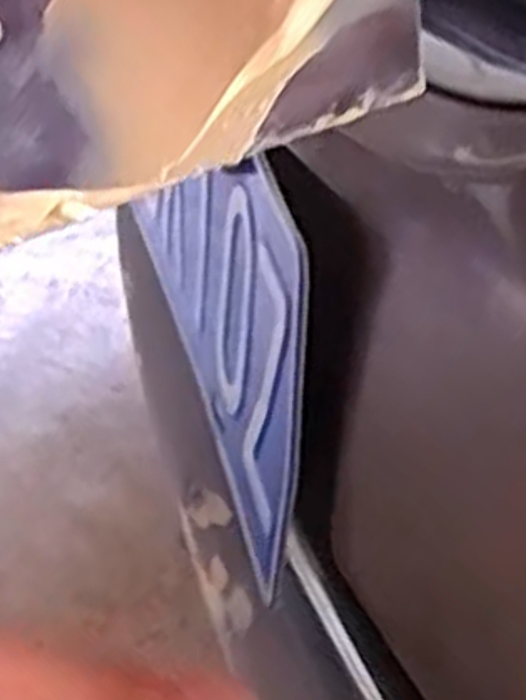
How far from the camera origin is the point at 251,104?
20.6 cm

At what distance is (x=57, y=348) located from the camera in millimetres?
1496

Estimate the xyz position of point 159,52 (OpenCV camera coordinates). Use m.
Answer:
(-0.020, -0.056, 0.218)

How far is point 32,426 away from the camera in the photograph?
1.32 meters

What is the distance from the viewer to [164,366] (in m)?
0.69

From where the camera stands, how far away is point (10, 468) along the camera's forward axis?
4.068ft

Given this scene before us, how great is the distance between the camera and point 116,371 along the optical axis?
1434 mm

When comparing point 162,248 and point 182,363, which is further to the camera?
point 182,363

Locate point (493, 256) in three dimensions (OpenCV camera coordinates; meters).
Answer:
(0.104, -0.042, 0.524)

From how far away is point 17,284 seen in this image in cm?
168.8

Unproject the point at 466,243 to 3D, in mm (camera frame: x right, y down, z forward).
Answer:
(93, -49, 531)

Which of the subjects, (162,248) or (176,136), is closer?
(176,136)

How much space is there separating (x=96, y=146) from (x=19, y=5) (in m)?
0.04

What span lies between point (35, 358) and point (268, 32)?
130.4cm

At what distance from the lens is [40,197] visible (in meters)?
0.21

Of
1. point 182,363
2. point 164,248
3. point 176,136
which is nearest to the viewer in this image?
point 176,136

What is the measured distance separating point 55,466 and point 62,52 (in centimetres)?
104.0

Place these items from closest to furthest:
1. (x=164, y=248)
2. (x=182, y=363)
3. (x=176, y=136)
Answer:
(x=176, y=136), (x=164, y=248), (x=182, y=363)

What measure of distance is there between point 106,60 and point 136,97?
0.01 m

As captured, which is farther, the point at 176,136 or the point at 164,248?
the point at 164,248

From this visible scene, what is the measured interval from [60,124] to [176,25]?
29 millimetres

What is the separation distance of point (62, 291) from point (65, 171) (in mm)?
1471

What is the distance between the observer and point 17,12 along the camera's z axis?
0.24 m
